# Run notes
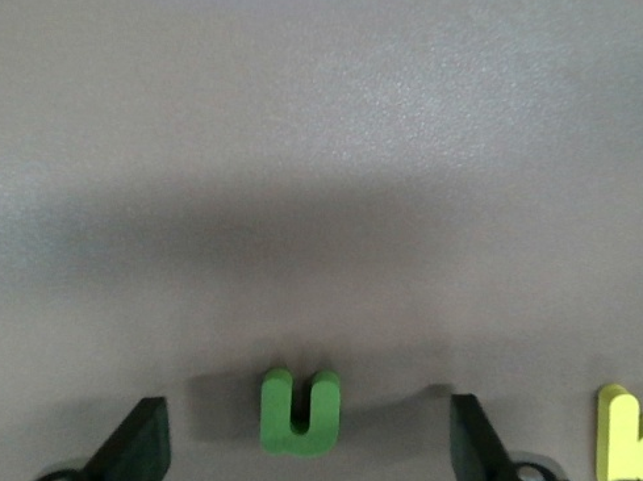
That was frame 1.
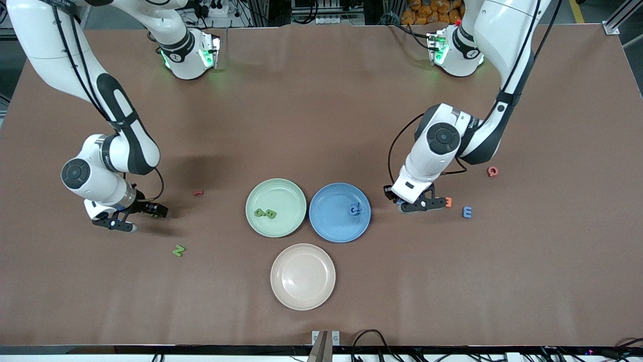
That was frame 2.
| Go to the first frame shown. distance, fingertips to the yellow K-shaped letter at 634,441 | 98 millimeters |
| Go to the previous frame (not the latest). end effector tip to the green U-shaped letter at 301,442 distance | 16 millimeters |
